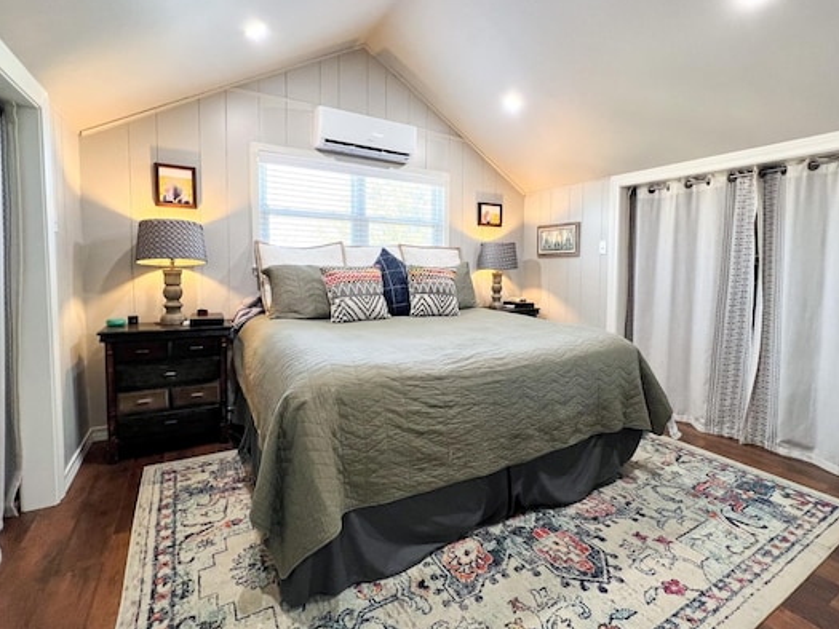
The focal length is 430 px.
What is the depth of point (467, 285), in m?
3.336
